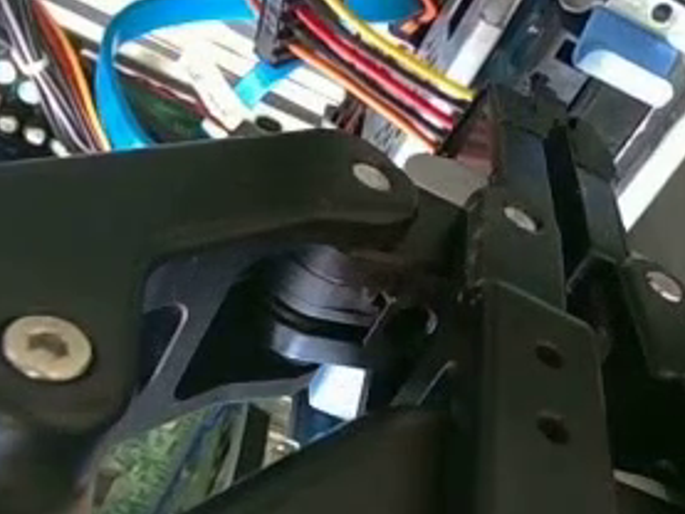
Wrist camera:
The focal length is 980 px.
Guess how far the blue bracket is from the lens.
About 15.7 cm.
I'd like to know the width of the blue bracket.
About 1.1 cm.
Okay, and how long is the blue bracket?
About 1.7 cm.
